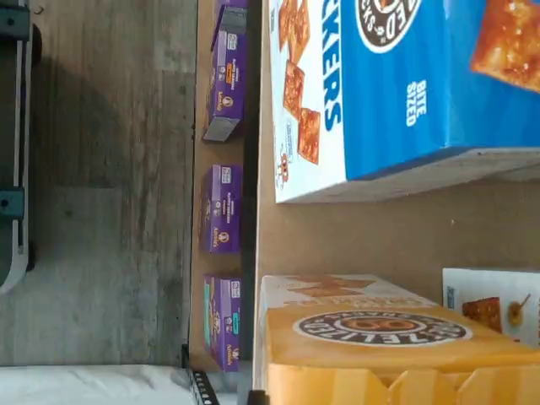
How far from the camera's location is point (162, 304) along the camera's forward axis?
102.3 cm

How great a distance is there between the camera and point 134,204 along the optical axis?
1.03 m

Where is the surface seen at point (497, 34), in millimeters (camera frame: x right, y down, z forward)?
(61, -49, 143)

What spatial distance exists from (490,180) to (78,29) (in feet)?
3.01

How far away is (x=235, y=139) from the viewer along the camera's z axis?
1.01 meters

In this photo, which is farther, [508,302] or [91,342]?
[91,342]

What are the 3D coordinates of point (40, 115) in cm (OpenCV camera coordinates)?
(-46.0, -18.8, 99.8)

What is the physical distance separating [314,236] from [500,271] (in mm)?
118

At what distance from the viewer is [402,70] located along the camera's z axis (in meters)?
0.17

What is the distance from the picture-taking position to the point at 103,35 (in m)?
1.04

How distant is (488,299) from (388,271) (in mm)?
70

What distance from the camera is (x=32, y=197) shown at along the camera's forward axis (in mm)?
981

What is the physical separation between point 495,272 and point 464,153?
183 millimetres

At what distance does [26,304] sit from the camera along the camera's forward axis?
96.4cm

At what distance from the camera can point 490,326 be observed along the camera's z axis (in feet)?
1.03

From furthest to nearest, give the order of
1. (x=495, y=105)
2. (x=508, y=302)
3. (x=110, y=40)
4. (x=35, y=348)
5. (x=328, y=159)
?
(x=110, y=40) → (x=35, y=348) → (x=508, y=302) → (x=328, y=159) → (x=495, y=105)

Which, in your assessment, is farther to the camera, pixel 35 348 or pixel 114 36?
pixel 114 36

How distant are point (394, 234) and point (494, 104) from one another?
229 mm

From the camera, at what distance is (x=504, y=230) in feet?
1.27

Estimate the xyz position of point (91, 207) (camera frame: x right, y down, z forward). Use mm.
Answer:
(-366, -7, 1006)

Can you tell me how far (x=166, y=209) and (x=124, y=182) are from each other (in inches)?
3.88

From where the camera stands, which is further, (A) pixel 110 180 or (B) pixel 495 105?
(A) pixel 110 180

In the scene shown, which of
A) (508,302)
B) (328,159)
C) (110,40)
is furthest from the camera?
(110,40)
